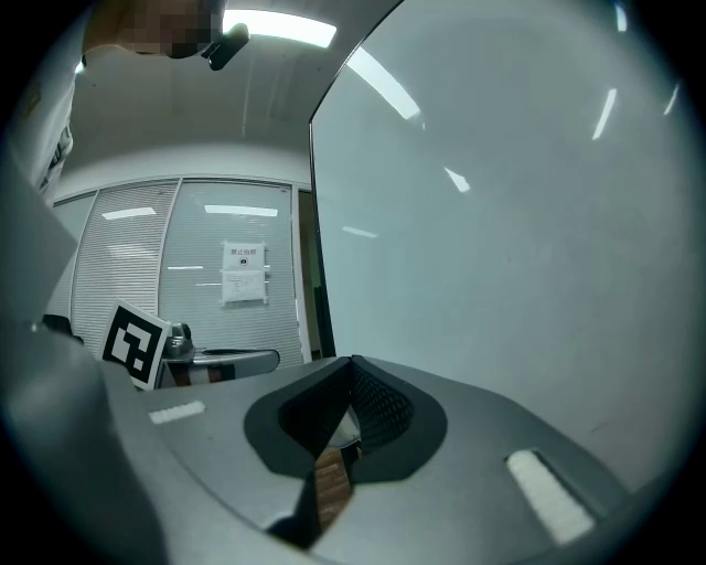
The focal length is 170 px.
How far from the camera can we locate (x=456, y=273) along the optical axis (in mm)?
129

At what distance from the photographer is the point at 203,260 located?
998mm

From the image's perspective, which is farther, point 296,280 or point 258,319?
point 296,280

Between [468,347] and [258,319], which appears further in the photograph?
[258,319]

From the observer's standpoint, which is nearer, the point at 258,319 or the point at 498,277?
the point at 498,277

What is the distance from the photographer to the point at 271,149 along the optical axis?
1457 millimetres

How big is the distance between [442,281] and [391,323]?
0.080 metres

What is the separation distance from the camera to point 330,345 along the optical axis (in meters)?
0.305

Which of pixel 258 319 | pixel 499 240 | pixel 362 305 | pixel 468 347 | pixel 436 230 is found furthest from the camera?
pixel 258 319

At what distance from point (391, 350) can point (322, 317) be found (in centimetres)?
16.9

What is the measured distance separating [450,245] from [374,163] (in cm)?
15.7

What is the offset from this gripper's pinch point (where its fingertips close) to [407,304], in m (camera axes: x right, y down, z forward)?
(0.065, -0.027, 0.065)

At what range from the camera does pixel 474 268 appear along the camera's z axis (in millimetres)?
115

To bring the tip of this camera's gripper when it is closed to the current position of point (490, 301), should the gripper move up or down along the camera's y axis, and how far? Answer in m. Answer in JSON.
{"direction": "up", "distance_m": 0.036}

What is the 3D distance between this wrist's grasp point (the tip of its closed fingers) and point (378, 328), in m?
0.109

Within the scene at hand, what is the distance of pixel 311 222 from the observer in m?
1.519

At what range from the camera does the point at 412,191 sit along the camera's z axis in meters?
0.159

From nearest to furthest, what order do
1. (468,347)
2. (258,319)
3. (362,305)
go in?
(468,347) < (362,305) < (258,319)

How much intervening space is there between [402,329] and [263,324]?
1.228 m

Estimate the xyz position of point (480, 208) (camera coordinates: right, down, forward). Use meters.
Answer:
(0.100, -0.057, 0.107)

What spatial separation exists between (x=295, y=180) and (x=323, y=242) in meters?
1.603

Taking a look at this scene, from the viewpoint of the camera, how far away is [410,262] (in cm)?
16.6

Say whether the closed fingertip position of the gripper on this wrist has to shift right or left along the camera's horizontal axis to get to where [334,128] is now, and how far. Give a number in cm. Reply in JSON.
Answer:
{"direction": "left", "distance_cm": 3.3}

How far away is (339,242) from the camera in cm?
27.9

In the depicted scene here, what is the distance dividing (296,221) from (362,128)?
1.351 metres

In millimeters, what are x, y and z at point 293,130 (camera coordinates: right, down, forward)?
(-745, -1880, 1621)

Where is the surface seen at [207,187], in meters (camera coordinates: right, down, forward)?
(-1.290, -0.826, 1.088)
